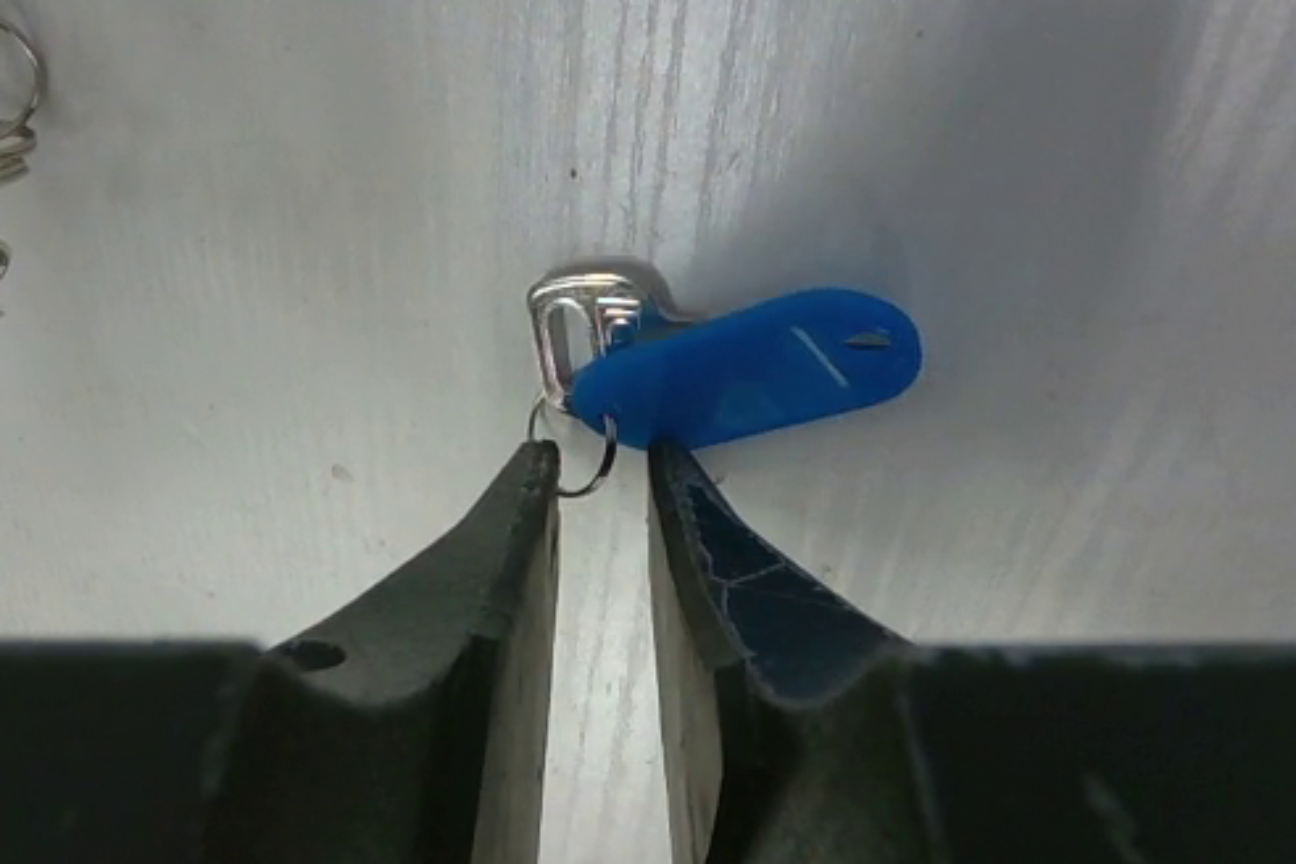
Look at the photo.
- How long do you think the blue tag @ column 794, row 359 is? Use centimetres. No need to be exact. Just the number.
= 5
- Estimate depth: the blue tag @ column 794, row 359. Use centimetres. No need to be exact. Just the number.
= 13
